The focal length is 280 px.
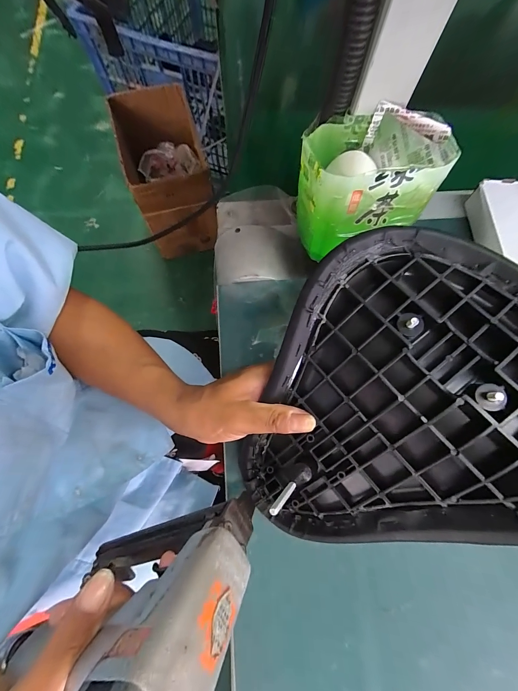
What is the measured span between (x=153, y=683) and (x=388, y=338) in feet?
0.653

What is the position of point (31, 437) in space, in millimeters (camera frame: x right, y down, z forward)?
(-183, 74, 225)

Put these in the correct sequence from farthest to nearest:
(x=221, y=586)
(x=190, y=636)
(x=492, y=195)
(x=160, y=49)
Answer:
(x=160, y=49)
(x=492, y=195)
(x=221, y=586)
(x=190, y=636)

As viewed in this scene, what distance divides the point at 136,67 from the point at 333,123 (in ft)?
4.478

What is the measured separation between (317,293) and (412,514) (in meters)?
0.150

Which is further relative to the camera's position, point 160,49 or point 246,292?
point 160,49

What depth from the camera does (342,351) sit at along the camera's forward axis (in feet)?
0.634

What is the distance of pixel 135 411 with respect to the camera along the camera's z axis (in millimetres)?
381

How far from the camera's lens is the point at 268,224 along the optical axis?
0.342m

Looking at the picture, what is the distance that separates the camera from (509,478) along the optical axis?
150mm

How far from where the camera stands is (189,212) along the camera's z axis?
3.178 feet

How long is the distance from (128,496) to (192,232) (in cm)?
100.1

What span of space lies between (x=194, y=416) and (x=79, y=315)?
0.530 ft

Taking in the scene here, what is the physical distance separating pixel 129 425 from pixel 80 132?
172.0cm

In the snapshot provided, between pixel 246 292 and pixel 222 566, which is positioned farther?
pixel 246 292

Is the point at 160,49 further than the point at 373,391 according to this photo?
Yes

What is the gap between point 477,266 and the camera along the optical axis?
17.9 centimetres

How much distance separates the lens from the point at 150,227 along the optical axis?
1019 mm

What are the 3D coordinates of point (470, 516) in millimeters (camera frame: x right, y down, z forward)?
(118, 96, 156)

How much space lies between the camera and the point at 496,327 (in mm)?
168

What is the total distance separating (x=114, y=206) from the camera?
1.324 meters

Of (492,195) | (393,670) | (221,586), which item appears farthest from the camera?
(492,195)

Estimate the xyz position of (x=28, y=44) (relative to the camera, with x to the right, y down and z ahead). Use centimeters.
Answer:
(-134.2, -175.1, 162.5)
